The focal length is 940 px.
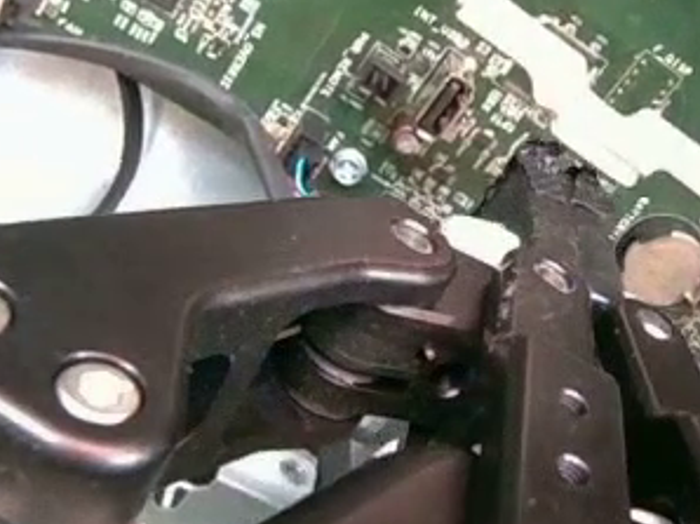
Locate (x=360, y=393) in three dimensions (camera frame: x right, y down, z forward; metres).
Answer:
(0.001, 0.015, 0.111)

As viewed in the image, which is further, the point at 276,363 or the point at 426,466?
the point at 276,363

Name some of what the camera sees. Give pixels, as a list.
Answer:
- cpu cover [508,17]

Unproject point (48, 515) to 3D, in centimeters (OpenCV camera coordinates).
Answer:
(-2.1, 1.8, 6.9)

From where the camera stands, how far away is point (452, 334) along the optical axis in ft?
0.377

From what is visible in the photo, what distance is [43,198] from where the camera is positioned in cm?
22.7

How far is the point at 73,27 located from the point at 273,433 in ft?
0.388

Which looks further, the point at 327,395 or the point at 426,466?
the point at 327,395

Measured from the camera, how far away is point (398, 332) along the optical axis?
0.113m

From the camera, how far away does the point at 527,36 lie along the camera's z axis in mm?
136

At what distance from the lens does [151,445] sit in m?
0.071

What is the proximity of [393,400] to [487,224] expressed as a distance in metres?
0.038

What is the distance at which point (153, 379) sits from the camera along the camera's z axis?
0.076 meters

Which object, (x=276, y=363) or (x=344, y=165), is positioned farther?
(x=344, y=165)

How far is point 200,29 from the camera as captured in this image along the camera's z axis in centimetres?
19.1

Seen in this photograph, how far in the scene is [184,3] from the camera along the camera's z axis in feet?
0.619

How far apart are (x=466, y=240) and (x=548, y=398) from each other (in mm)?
45

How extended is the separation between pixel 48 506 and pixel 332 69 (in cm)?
13.7
